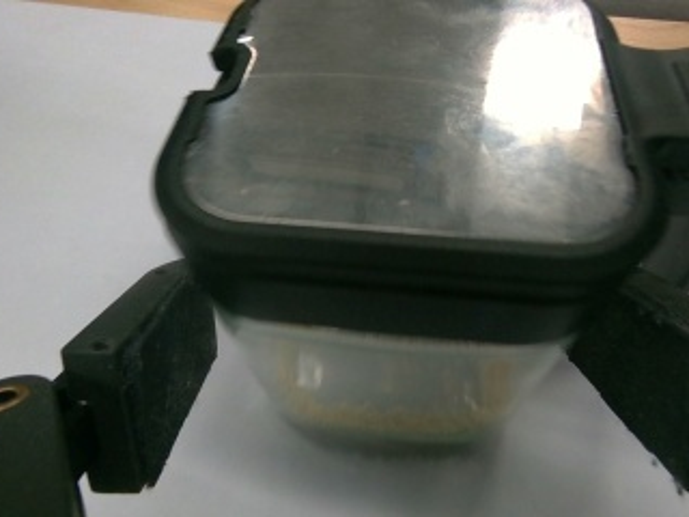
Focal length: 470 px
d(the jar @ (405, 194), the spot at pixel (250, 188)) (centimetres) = 2.2
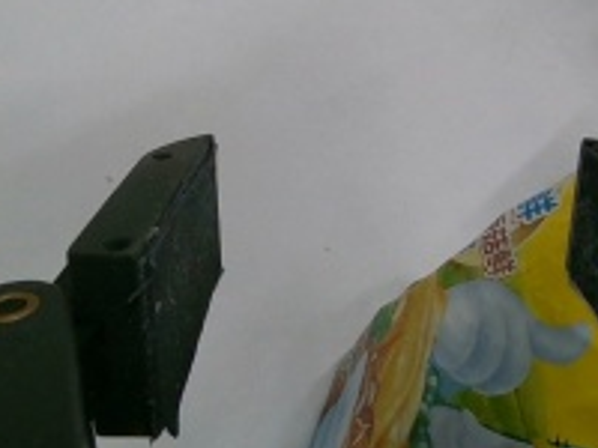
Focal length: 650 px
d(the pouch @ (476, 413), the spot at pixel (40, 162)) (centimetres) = 14.6
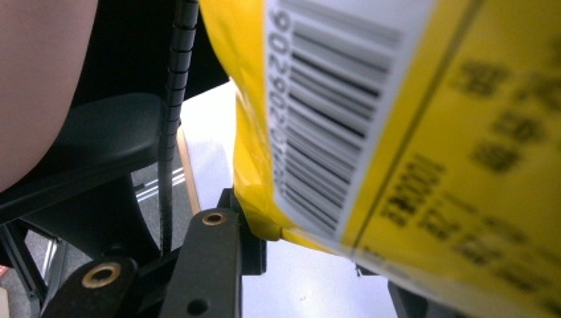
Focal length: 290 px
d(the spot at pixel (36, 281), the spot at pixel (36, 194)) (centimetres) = 104.5
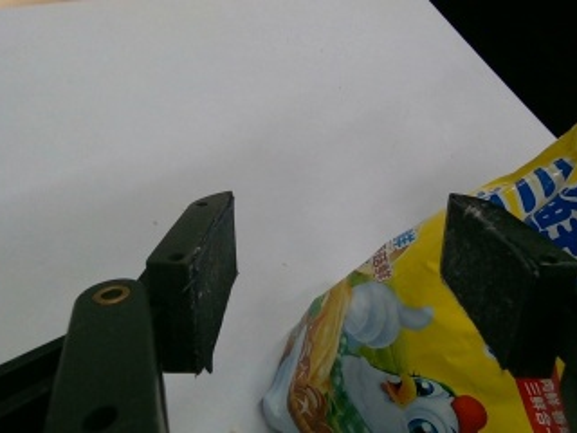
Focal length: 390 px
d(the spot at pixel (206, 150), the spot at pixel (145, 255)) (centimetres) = 8.2
